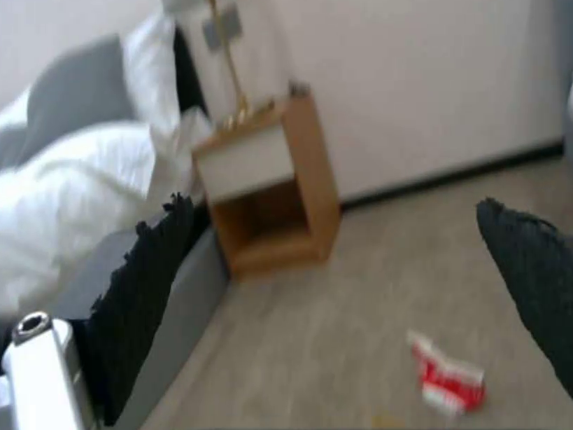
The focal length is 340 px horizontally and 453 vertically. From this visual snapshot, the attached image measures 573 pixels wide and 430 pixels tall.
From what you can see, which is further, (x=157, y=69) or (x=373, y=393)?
(x=157, y=69)

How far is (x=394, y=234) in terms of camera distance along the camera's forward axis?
118.2cm

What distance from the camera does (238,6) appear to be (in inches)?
54.02

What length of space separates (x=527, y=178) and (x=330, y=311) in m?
0.756

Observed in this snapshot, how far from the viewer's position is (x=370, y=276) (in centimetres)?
105.9

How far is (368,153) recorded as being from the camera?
136.0 centimetres

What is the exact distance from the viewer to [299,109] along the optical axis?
48.42 inches

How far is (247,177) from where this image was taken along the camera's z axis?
119.9cm

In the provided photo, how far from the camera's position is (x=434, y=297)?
34.37 inches

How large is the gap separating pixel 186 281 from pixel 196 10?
0.854 meters

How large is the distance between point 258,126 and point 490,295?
0.763 metres

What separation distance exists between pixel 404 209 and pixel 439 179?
0.554 feet

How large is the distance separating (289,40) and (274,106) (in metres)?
0.257

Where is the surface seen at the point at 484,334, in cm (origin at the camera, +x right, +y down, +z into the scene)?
(43.8, 19.8, 72.8)

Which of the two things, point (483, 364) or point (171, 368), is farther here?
point (171, 368)

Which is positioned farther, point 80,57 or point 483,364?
point 80,57

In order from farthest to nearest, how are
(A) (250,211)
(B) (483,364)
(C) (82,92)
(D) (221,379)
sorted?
(A) (250,211), (C) (82,92), (D) (221,379), (B) (483,364)

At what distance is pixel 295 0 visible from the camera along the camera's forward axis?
128.4 centimetres

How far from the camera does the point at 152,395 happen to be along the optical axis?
989 mm

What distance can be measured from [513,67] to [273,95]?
885mm

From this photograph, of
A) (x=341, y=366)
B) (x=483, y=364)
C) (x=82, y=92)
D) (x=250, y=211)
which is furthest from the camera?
(x=250, y=211)

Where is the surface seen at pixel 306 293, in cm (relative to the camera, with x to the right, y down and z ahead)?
(7.0, 19.4, 113.2)

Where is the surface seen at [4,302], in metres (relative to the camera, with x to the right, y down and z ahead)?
(-0.573, 0.133, 0.725)
